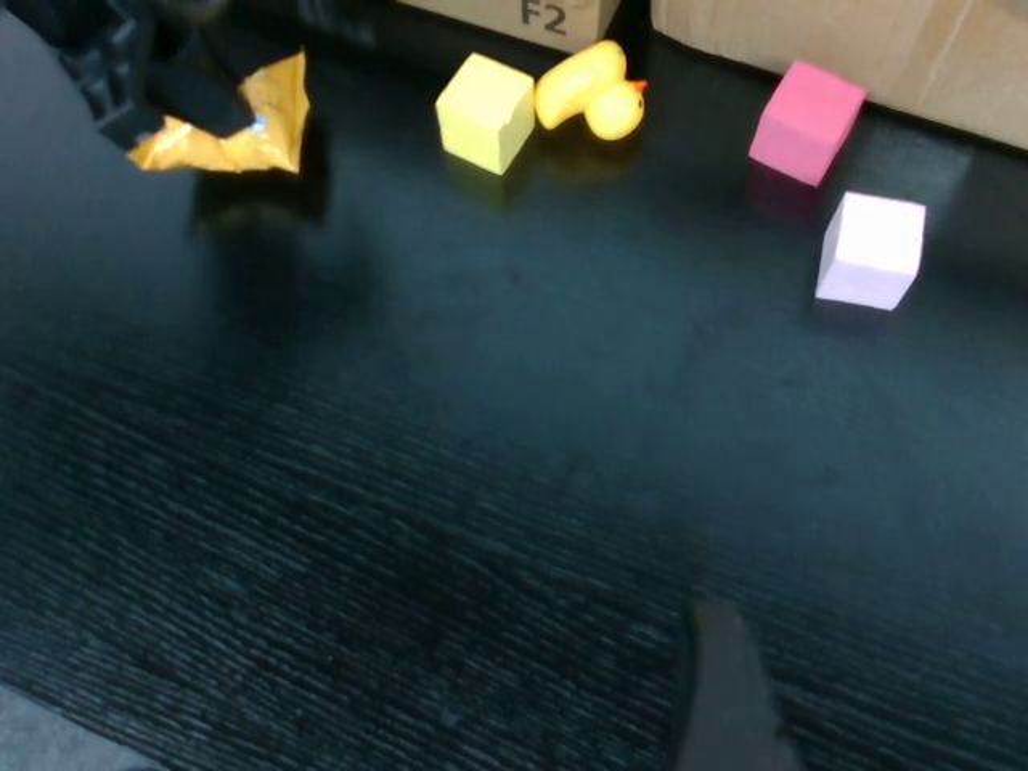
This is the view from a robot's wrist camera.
how wide would u say the yellow cube near (482, 111) is
(Unit: mm) Leave out the unit.
51
